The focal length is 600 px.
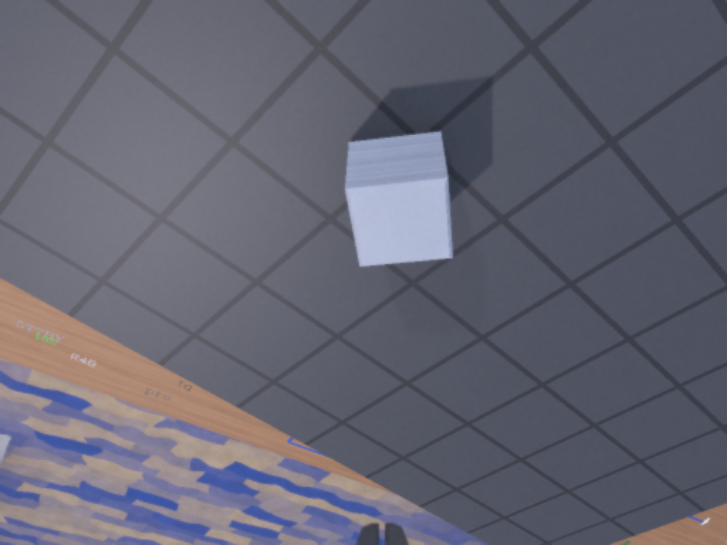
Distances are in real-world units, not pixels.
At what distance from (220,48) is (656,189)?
0.150 metres

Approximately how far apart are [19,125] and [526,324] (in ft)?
0.657

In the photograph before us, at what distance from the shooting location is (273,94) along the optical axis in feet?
0.615

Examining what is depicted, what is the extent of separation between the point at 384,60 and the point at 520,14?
4.0 cm

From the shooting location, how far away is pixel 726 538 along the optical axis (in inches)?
14.59

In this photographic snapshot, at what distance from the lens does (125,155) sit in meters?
0.203

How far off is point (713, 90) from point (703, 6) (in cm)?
2.7

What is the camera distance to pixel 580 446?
307 millimetres

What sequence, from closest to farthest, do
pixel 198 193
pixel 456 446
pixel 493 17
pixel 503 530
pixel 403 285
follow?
pixel 493 17
pixel 198 193
pixel 403 285
pixel 456 446
pixel 503 530

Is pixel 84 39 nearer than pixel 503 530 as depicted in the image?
Yes

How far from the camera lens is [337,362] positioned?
0.269 m

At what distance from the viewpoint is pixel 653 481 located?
0.327 meters

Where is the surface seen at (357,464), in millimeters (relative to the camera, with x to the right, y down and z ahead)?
(-3, 103, 323)

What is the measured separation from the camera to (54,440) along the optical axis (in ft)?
5.494

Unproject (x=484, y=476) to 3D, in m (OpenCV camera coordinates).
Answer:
(0.066, 0.111, 0.327)

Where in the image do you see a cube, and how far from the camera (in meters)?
(399, 199), 0.176 meters

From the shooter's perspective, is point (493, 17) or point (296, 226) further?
point (296, 226)

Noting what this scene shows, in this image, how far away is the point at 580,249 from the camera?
0.736ft
